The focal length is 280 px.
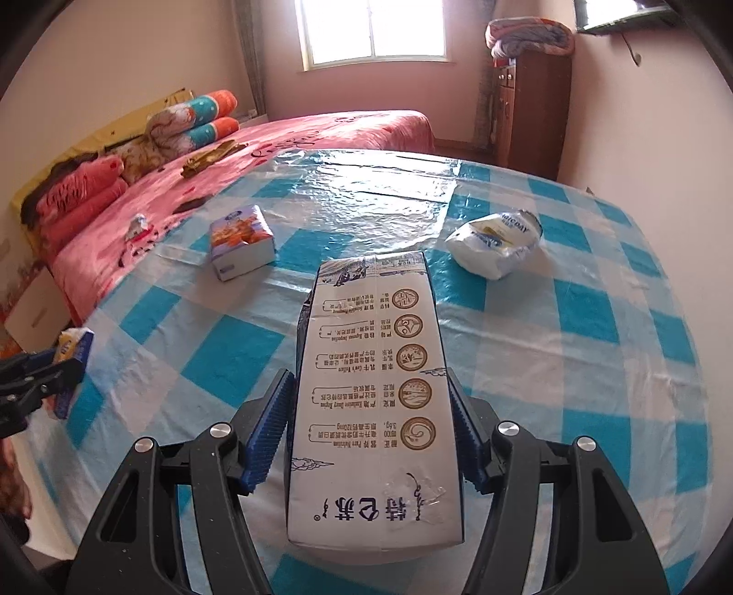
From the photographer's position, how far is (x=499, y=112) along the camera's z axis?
4.972 feet

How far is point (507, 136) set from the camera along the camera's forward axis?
50.14 inches

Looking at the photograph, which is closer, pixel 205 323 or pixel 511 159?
pixel 205 323

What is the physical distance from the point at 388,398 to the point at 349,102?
9.576ft

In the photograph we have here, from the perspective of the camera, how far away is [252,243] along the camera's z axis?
0.20m

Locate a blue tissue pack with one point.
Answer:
(241, 242)

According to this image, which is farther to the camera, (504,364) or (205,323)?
(205,323)

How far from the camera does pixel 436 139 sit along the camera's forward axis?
2.24 meters

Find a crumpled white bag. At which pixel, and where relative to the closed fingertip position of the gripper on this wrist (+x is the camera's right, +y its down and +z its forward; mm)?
(495,244), offset (93, -80, 64)

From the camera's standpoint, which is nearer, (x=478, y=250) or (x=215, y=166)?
(x=478, y=250)

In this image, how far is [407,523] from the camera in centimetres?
6.1

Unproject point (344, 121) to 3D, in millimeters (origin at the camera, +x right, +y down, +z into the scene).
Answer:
(-123, -912, 1202)

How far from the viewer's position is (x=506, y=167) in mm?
1323

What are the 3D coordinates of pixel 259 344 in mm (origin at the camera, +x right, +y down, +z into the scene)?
(-69, 26, 165)

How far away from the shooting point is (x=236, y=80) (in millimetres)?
2076

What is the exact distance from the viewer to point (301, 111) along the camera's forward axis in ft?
7.85

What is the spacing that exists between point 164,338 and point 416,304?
7.26 inches

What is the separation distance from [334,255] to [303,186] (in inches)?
6.17

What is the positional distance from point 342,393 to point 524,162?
1.64m
